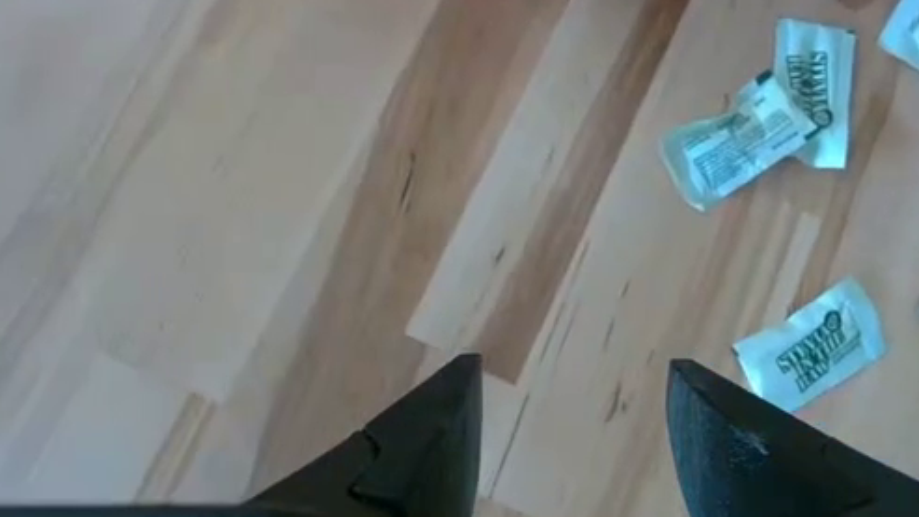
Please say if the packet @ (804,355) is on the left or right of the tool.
right

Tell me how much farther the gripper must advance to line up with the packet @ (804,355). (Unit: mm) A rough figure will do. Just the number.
115

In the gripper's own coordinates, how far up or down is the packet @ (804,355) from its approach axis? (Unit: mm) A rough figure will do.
down by 50

